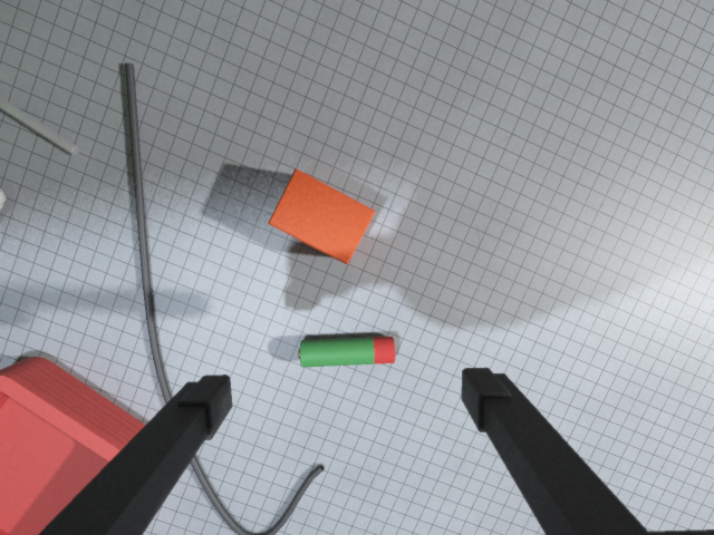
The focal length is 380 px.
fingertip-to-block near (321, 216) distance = 8 cm
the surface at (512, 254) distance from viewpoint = 21 cm
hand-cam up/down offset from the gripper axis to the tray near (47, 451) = Down 7 cm
